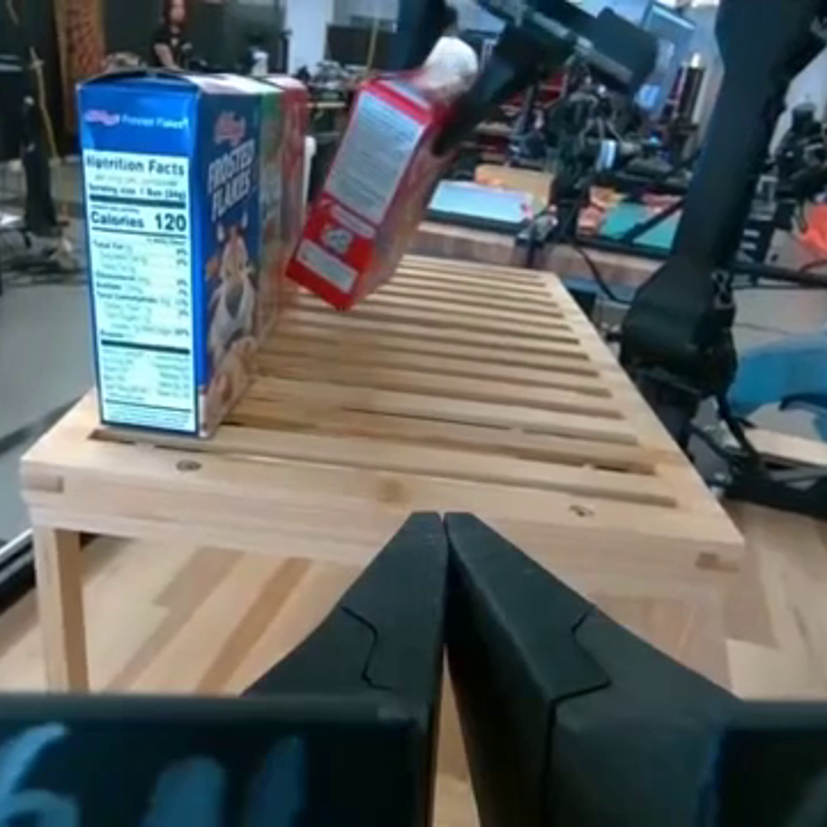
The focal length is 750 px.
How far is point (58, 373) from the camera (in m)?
2.842
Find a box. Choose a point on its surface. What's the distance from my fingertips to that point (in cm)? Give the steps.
Where the fingertips would meet: at (451, 550), depth ≈ 11.0 cm
Box: at (171, 125), depth ≈ 22.3 cm
Ahead = object depth − fingertip depth = 22.3 − 11.0 = 11.3 cm
Right of the fingertips ≈ -7.4 cm
Down from the fingertips ≈ -10.8 cm
Total distance = √(ahead² + right² + down²) = √(11.3² + (-7.4)² + (-10.8)²) = 17.3 cm
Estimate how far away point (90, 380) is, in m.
2.833
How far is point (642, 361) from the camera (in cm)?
63.9
